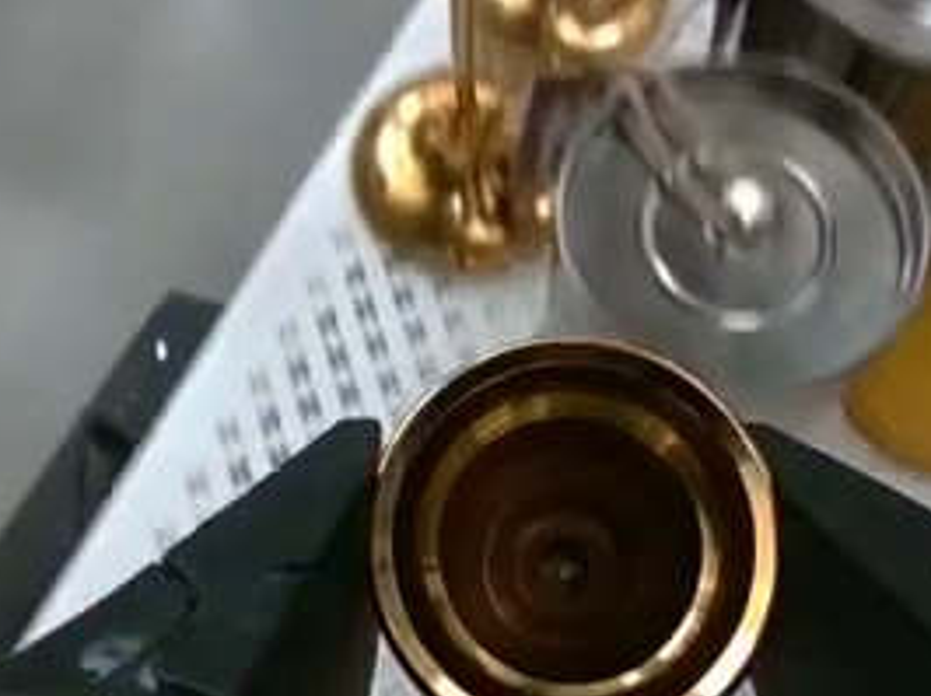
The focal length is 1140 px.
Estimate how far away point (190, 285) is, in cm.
140.7
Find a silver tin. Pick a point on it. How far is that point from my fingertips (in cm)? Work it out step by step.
Where the fingertips would meet: pixel (561, 496), depth ≈ 11.0 cm
Silver tin: pixel (771, 306), depth ≈ 22.7 cm
Ahead = object depth - fingertip depth = 22.7 - 11.0 = 11.7 cm
Right of the fingertips ≈ 5.3 cm
Down from the fingertips ≈ -1.8 cm
Total distance = √(ahead² + right² + down²) = √(11.7² + 5.3² + (-1.8)²) = 13.0 cm
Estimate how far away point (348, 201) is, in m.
0.33
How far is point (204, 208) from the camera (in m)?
1.45
